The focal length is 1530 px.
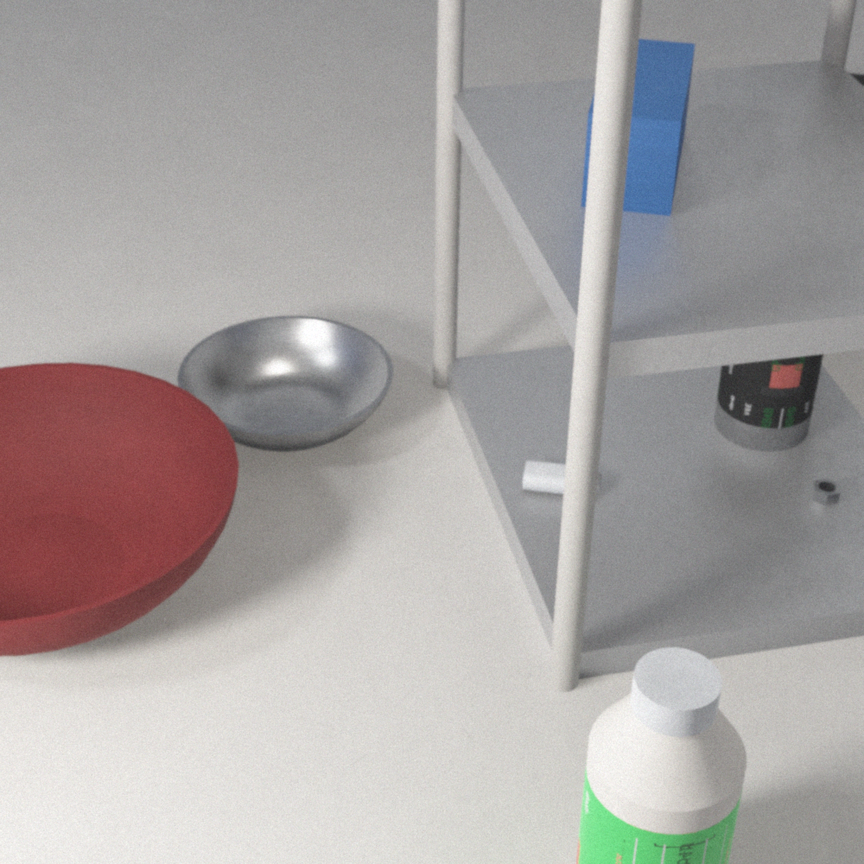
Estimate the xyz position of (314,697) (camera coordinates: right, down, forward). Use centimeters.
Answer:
(-5.2, 11.7, 67.8)

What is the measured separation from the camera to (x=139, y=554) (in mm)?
747

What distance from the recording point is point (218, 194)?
1.065 meters

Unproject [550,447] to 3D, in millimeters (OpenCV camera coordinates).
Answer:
(62, 8, 803)

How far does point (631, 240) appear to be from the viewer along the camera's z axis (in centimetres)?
64.9

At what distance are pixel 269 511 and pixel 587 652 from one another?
0.193m

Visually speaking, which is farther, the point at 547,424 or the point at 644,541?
the point at 547,424

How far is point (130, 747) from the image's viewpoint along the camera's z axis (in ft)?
2.141

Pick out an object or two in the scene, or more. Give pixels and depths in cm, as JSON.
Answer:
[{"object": "nut", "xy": [826, 492], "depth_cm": 76.3}, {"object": "bottle", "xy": [663, 769], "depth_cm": 52.4}]

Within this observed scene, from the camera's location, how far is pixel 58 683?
683 millimetres

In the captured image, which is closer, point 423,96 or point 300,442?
point 300,442

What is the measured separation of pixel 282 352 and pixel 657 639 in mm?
300

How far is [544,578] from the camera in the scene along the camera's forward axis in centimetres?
71.9

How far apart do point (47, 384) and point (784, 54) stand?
0.753m

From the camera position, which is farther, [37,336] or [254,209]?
[254,209]

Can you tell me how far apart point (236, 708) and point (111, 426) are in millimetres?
189

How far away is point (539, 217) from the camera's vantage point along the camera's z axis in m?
0.665

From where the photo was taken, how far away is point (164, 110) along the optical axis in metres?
1.178
